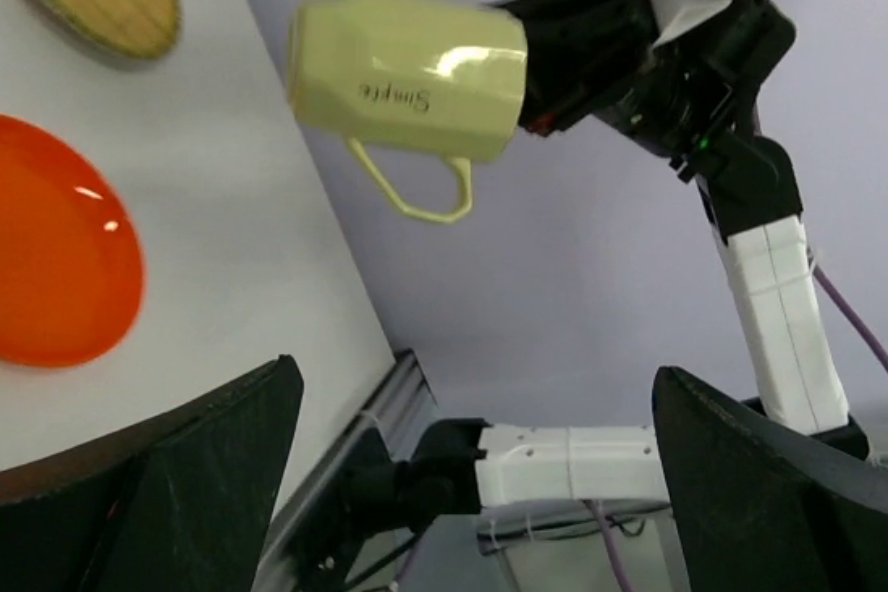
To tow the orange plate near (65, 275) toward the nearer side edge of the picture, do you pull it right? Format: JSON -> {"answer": "no"}
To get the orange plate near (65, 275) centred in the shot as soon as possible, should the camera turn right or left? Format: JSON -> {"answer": "left"}
